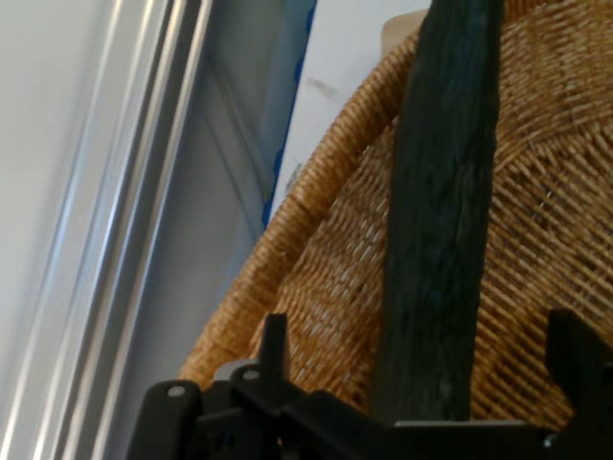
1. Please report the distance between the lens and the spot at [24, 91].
Maybe 40.2 cm.
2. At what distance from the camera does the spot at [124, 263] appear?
Maybe 42.2 cm.
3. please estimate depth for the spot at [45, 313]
Estimated at 41.6 cm.
